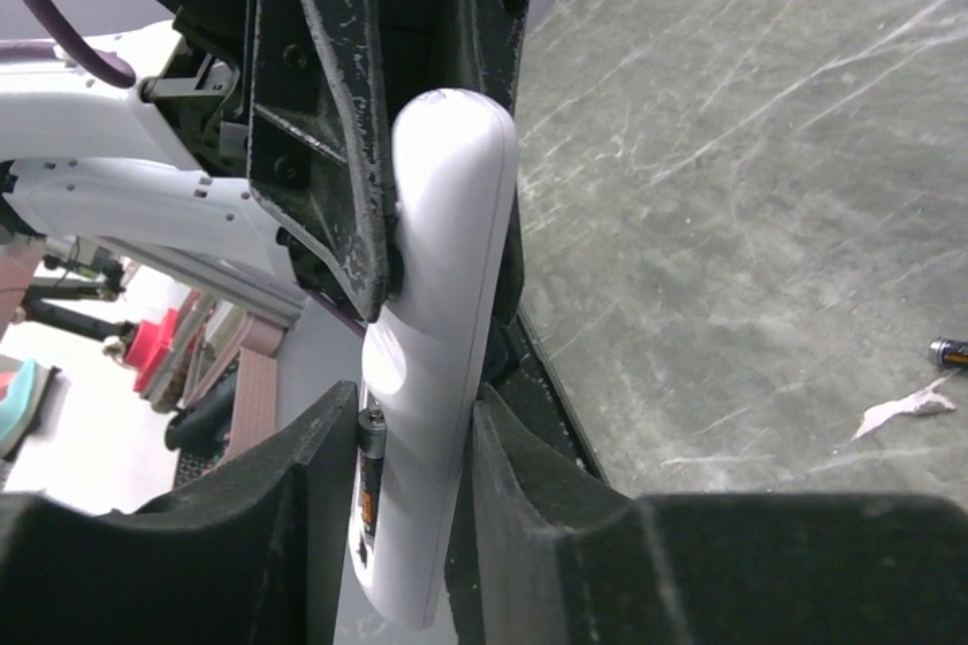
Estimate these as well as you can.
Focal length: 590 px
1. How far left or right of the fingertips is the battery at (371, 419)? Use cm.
left 1.0
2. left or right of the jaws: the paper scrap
right
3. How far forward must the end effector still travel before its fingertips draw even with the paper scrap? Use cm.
3.2
